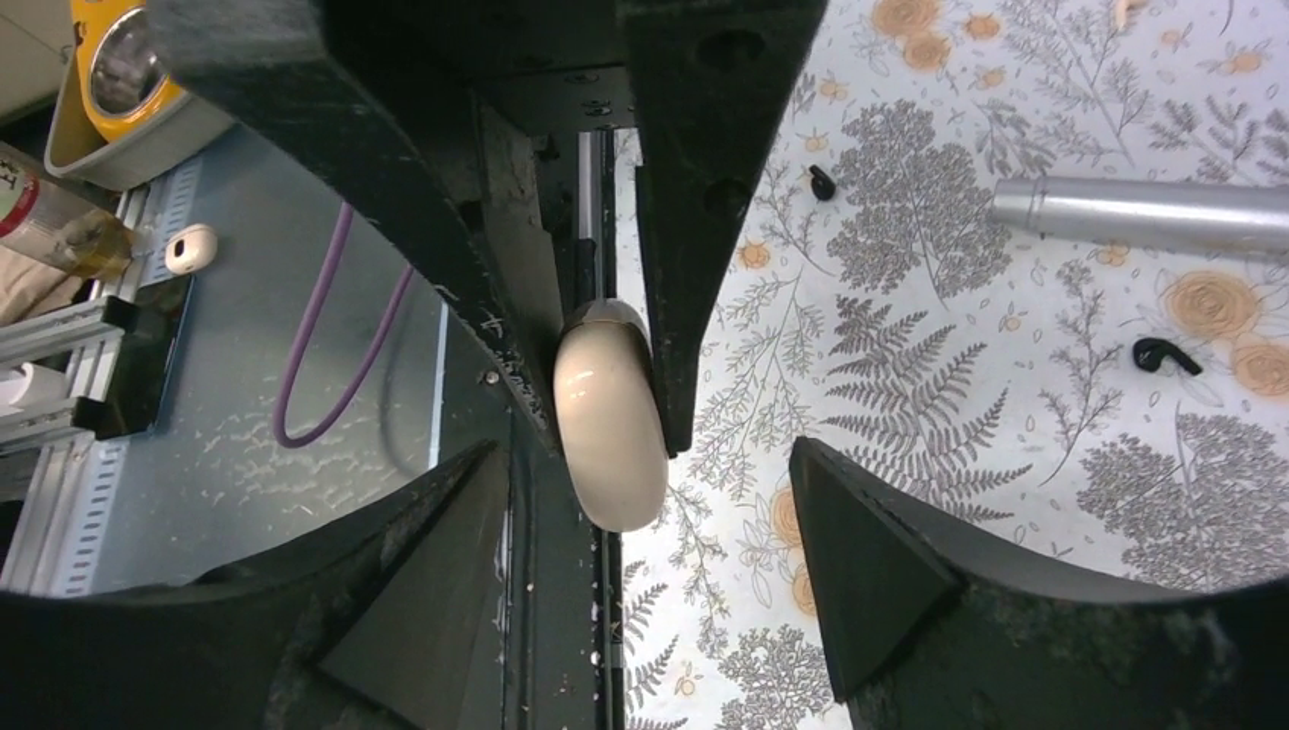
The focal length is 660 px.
Is the case more than 1cm wide, edge to edge?
Options: No | Yes
Yes
I need to know which of the case and the silver cylinder is farther from the camera.
Options: the case | the silver cylinder
the silver cylinder
How big is the case along its longest side?
Options: 2.6cm | 11.3cm | 5.4cm
5.4cm
